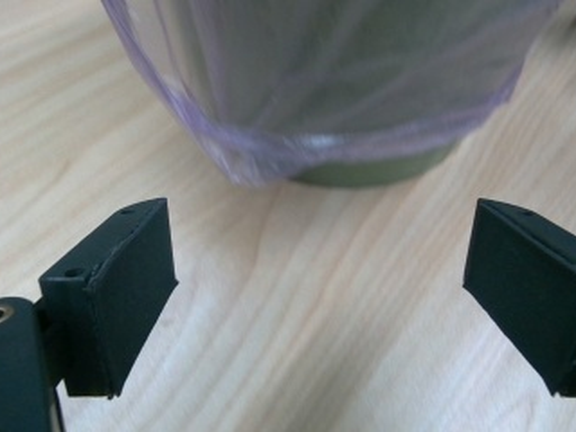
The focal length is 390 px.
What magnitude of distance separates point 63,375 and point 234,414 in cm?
8.7

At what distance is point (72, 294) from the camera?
6.4 centimetres

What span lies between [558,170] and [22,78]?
0.321 meters

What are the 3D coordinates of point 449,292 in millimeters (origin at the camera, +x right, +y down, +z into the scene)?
(69, 33, 166)

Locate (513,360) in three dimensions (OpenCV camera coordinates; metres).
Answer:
(0.088, 0.056, 0.150)

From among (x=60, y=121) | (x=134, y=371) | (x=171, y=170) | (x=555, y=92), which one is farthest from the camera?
(x=555, y=92)

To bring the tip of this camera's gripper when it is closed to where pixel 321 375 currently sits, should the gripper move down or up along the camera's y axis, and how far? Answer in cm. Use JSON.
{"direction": "down", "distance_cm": 5.3}

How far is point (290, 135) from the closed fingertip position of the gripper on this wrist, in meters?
0.060

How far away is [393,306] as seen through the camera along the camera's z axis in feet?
0.532

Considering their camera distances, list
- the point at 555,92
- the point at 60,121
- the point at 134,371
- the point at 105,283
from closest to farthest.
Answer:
the point at 105,283 → the point at 134,371 → the point at 60,121 → the point at 555,92

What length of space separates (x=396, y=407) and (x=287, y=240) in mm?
80

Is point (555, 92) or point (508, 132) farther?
point (555, 92)

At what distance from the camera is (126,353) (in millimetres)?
74

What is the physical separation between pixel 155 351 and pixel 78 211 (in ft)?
0.269

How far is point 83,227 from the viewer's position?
182mm

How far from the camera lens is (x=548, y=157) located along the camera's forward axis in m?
0.212

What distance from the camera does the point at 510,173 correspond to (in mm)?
205

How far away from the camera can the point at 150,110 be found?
22.8 centimetres

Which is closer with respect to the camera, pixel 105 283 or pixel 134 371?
pixel 105 283

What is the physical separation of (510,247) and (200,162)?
0.158 m

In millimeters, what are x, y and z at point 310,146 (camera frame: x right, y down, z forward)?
(9, -28, 160)

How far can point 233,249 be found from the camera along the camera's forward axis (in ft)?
0.577

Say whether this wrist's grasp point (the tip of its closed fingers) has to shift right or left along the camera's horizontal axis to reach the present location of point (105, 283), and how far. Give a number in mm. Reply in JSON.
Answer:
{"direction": "left", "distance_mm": 42}

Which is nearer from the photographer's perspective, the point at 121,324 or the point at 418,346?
the point at 121,324

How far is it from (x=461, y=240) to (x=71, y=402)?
0.568 feet

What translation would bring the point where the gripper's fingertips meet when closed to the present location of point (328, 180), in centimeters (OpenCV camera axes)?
(1.0, -2.5, 7.7)

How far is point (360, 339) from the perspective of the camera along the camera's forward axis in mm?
155
